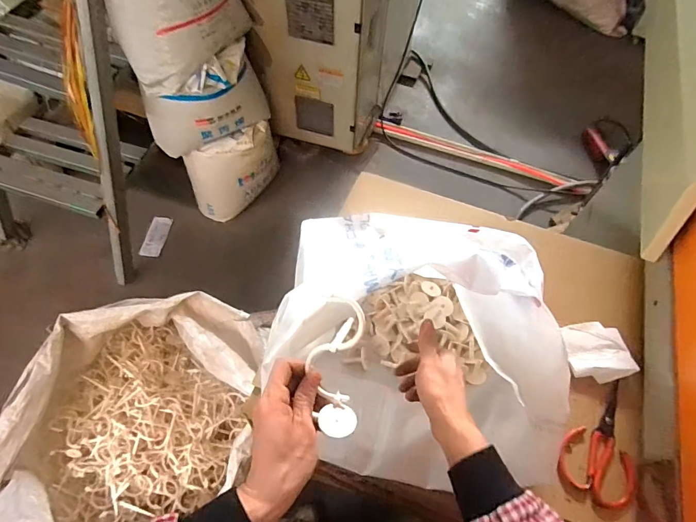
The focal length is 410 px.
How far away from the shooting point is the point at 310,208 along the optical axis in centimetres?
190.7

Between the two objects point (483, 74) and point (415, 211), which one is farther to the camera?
point (483, 74)

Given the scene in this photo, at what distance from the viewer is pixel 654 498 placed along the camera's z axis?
2.087ft

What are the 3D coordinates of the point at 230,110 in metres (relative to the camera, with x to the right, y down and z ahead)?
(-0.364, -0.467, 1.278)

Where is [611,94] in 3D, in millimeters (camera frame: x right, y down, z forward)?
(1323, -837, 2065)

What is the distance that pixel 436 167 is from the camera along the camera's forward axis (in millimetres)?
2094

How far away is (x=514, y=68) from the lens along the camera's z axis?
2.32 m

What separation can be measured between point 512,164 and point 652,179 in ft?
4.54

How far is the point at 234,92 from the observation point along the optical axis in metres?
1.24

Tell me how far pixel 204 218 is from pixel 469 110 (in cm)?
170.6

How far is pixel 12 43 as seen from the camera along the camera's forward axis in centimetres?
111.6

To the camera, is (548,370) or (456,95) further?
(456,95)

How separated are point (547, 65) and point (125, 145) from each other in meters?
2.13

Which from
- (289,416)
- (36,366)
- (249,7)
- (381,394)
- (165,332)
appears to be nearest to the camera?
(289,416)

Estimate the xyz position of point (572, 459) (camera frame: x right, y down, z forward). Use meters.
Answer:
(0.356, 0.315, 0.653)

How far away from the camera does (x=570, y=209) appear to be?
191.8 cm

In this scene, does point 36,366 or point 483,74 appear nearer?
point 36,366

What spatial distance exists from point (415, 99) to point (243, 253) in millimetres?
1124

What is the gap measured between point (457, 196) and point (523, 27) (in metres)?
0.97

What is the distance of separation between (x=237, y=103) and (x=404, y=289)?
88.3 cm

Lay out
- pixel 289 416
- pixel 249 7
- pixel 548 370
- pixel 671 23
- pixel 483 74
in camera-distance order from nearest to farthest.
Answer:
pixel 289 416
pixel 548 370
pixel 671 23
pixel 249 7
pixel 483 74

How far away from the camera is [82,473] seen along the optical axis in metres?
0.99

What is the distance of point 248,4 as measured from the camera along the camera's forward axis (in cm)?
111.8
